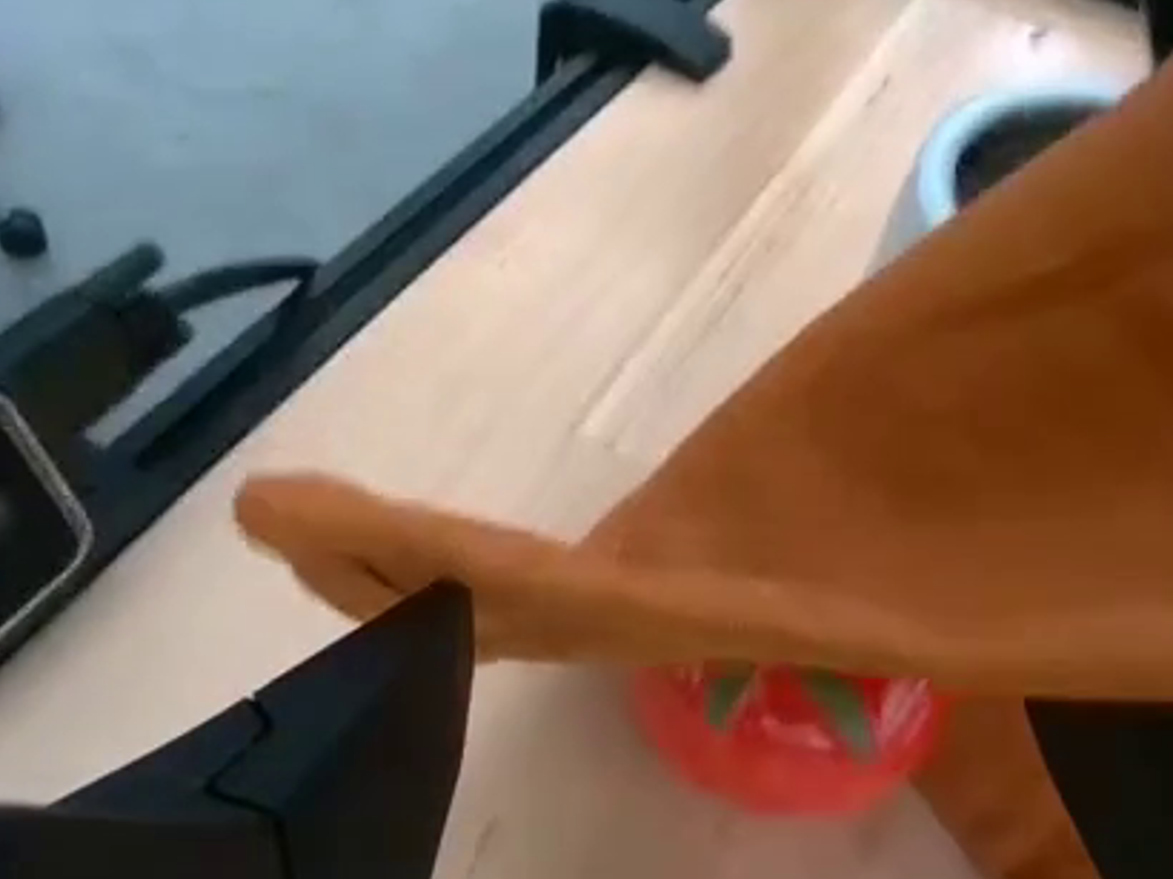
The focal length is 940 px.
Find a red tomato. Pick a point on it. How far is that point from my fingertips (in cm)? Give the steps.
Where the fingertips would meet: pixel (740, 626), depth ≈ 10.9 cm
Red tomato: pixel (776, 763), depth ≈ 13.9 cm
Ahead = object depth − fingertip depth = 13.9 − 10.9 = 3.0 cm
Right of the fingertips ≈ 0.8 cm
Down from the fingertips ≈ 2.6 cm
Distance = √(ahead² + right² + down²) = √(3.0² + 0.8² + 2.6²) = 4.0 cm
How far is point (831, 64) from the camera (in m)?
0.323
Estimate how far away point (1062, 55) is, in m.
0.353
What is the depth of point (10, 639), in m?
0.155
